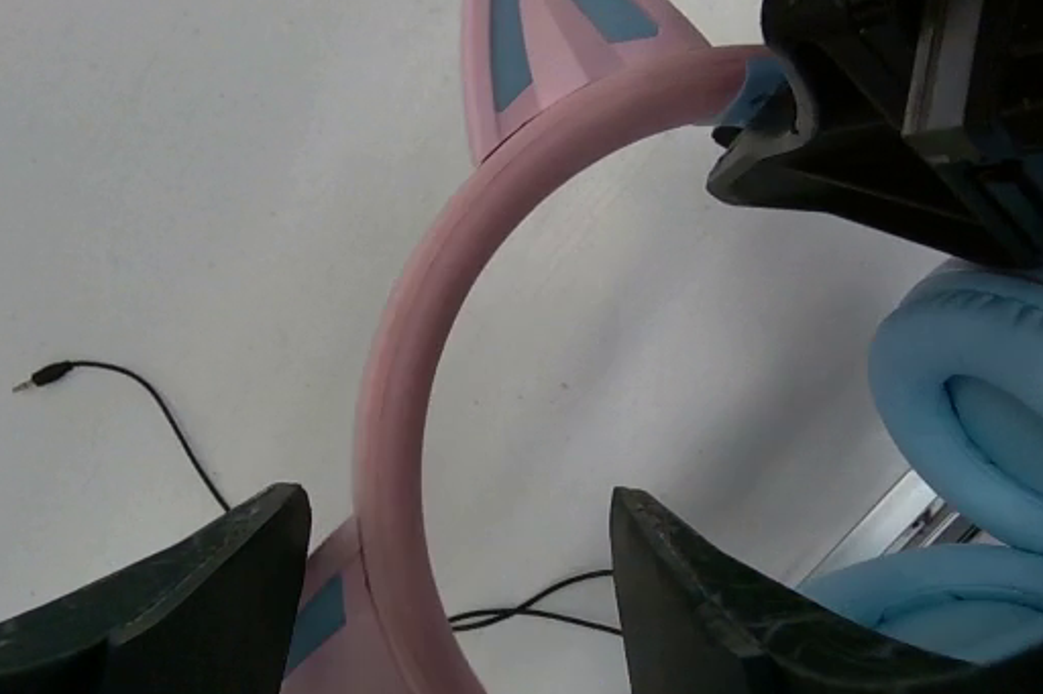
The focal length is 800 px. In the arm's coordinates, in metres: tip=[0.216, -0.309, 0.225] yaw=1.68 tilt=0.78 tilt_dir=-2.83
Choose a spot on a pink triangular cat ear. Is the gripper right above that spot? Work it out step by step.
Pink triangular cat ear: pixel (563, 15)
Where the gripper would land: (575, 395)
Offset right in the image: about 0.016 m
Offset up in the image: about 0.093 m
Image right, in the arm's axes = (cos(yaw), sin(yaw)) = (cos(1.68), sin(1.68)) = (-0.109, 0.994)
Image up, in the arm's axes = (-sin(yaw), cos(yaw)) = (-0.994, -0.109)
Move = offset right * image right + offset up * image up = 0.016 * (-0.109, 0.994) + 0.093 * (-0.994, -0.109) = (-0.094, 0.006) m
Target = tip + move = (0.216, -0.309) + (-0.094, 0.006) = (0.122, -0.303) m
Length of the move = sqrt((-0.094)^2 + 0.006^2) = 0.094 m
Lined up (within 0.02 m)? 0.094 >= 0.02, so no
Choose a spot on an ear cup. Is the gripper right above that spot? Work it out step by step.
Ear cup: pixel (1011, 381)
Where the gripper would land: (575, 395)
Offset right in the image: about 0.109 m
Offset up in the image: about 0.021 m
Image right, in the arm's axes = (cos(yaw), sin(yaw)) = (cos(1.68), sin(1.68)) = (-0.109, 0.994)
Image up, in the arm's axes = (-sin(yaw), cos(yaw)) = (-0.994, -0.109)
Move = offset right * image right + offset up * image up = 0.109 * (-0.109, 0.994) + 0.021 * (-0.994, -0.109) = (-0.033, 0.106) m
Target = tip + move = (0.216, -0.309) + (-0.033, 0.106) = (0.183, -0.203) m
Length of the move = sqrt((-0.033)^2 + 0.106^2) = 0.111 m
Lined up (within 0.02 m)? 0.111 >= 0.02, so no
